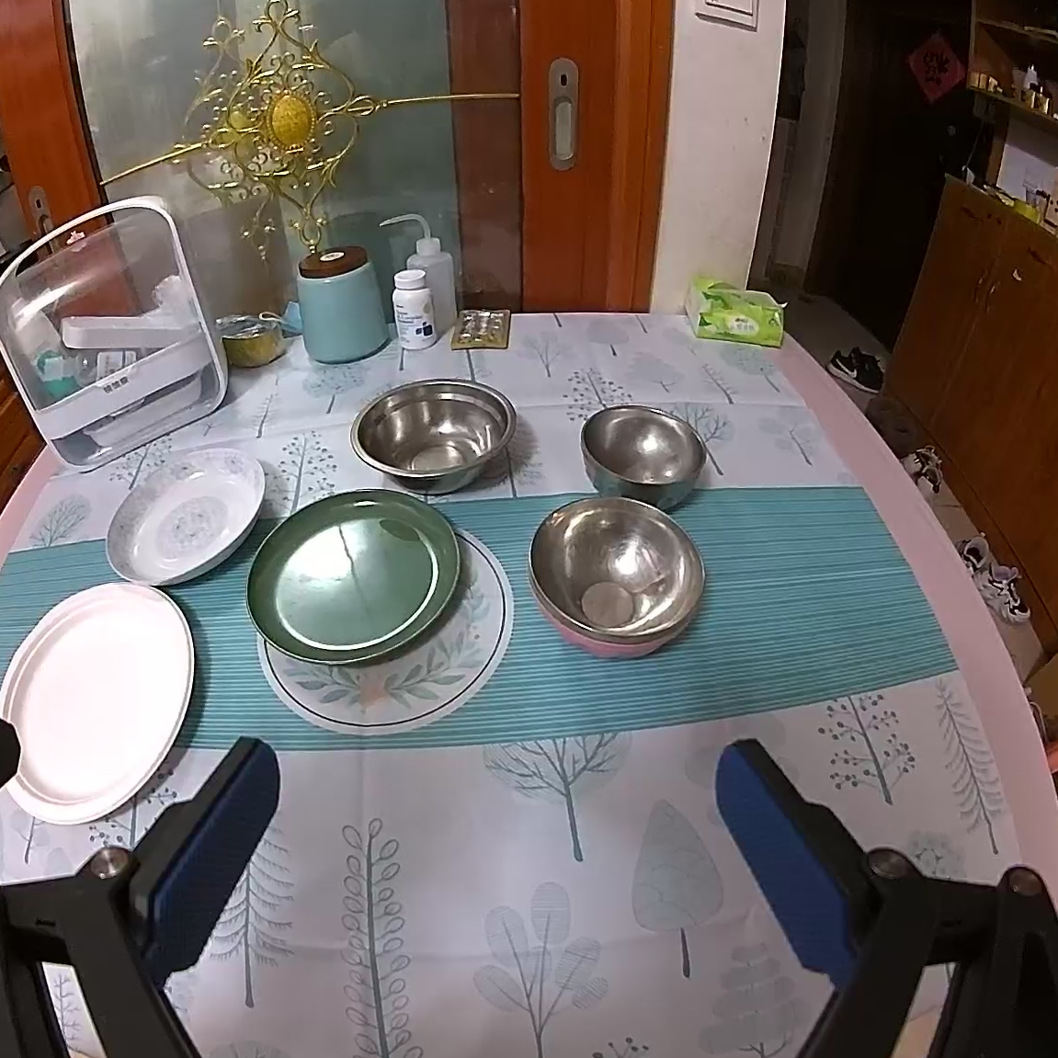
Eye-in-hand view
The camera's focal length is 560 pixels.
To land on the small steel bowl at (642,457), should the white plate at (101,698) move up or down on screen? up
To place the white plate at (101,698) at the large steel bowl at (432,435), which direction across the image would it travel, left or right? right
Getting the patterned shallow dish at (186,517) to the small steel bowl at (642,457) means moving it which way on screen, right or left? right
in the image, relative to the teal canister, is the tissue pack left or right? right
